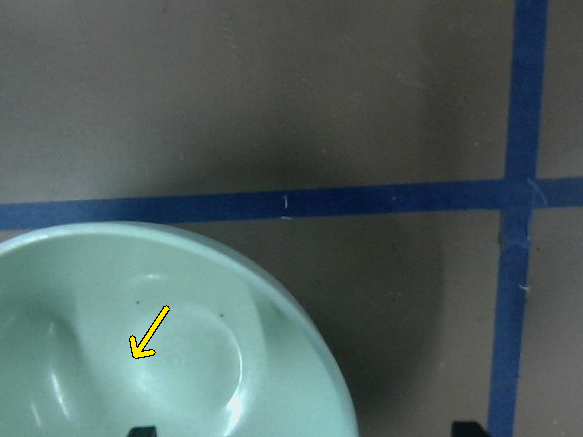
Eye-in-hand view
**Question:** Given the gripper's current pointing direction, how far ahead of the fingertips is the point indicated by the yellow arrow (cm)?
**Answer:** 3.5

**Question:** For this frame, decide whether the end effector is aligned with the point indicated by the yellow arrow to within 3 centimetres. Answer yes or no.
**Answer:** No.

